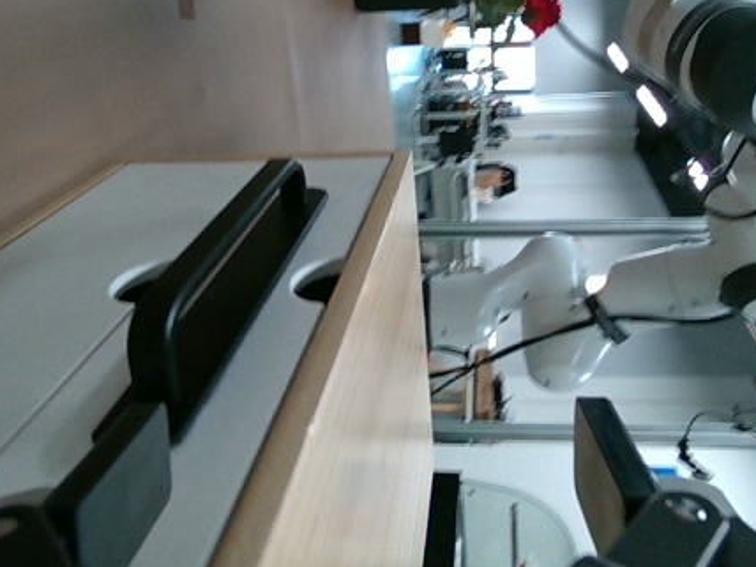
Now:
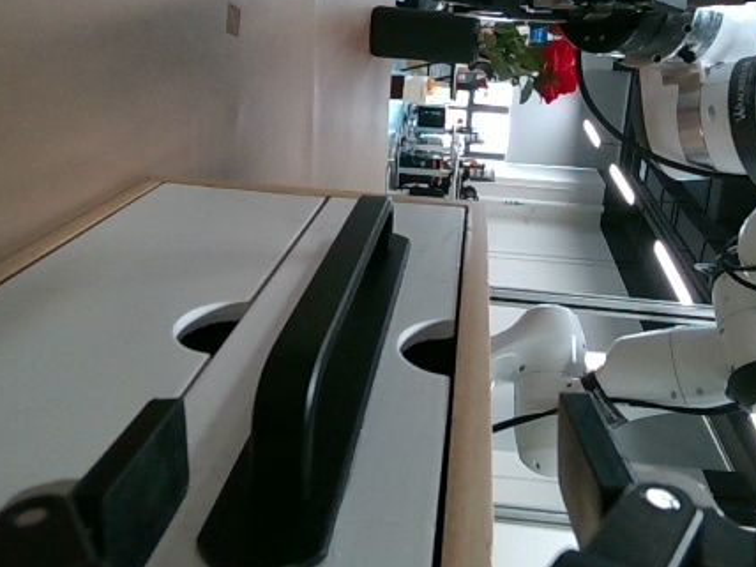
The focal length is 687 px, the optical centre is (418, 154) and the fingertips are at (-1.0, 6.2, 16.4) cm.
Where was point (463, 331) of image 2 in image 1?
[349, 266]
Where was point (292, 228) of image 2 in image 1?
[228, 193]
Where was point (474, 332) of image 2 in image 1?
[357, 266]
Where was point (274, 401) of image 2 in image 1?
[140, 332]
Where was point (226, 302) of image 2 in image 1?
[157, 262]
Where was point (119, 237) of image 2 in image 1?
[78, 217]
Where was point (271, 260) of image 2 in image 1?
[201, 223]
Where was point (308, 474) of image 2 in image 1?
[175, 382]
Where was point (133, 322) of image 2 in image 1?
[77, 287]
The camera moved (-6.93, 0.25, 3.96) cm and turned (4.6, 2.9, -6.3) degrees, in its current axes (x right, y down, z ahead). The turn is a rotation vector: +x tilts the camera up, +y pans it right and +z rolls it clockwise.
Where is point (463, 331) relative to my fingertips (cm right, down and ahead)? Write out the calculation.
Match in image 1: (349, 266)
Lens distortion: small
Without the rotation = (349, 266) rotated by (-4.6, -2.9, 6.3) degrees = (297, 314)
Disparity in x = 297 - 463 = -166 px
Pixels from centre = 297 - 418 = -121 px
Depth = (focal length * move right - pixels from centre * move ahead) / disparity = (687 * (-6.93) - (-121) * 3.96) / (-166) = (-4760.91 - (-479.16)) / (-166) = -4281.75 / (-166) = 25.8 cm
Right of the camera = (x - centre x) * depth / focal length = (463 - 418) * 25.8 / 687 = 1.7 cm
Down from the camera = (y - centre y) * depth / focal length = (331 - 154) * 25.8 / 687 = 6.6 cm
Offset = (right, down, depth) - fingertips = (1.7, 6.6, 25.8) - (-1.0, 6.2, 16.4) = (2.7, 0.4, 9.4) cm
Between the fingers? no
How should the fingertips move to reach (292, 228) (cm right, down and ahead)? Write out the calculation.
Match in image 1: (228, 193)
Lens distortion: small
Without the rotation = (228, 193) rotated by (-4.6, -2.9, 6.3) degrees = (182, 226)
Disparity in x = 182 - 292 = -110 px
Pixels from centre = 182 - 418 = -236 px
Depth = (focal length * move right - pixels from centre * move ahead) / disparity = (687 * (-6.93) - (-236) * 3.96) / (-110) = (-4760.91 - (-934.56)) / (-110) = -3826.35 / (-110) = 34.8 cm
Right of the camera = (x - centre x) * depth / focal length = (292 - 418) * 34.8 / 687 = -6.4 cm
Down from the camera = (y - centre y) * depth / focal length = (228 - 154) * 34.8 / 687 = 3.7 cm
Offset = (right, down, depth) - fingertips = (-6.4, 3.7, 34.8) - (-1.0, 6.2, 16.4) = (-5.4, -2.5, 18.4) cm
Between the fingers? no
